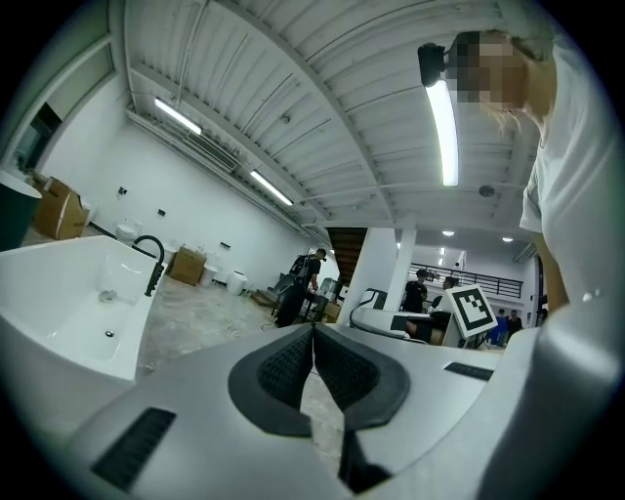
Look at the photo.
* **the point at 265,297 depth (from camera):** 404 cm
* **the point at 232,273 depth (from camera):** 360 cm
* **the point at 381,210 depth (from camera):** 291 cm
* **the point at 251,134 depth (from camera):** 212 cm
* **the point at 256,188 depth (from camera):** 405 cm
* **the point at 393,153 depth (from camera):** 164 cm
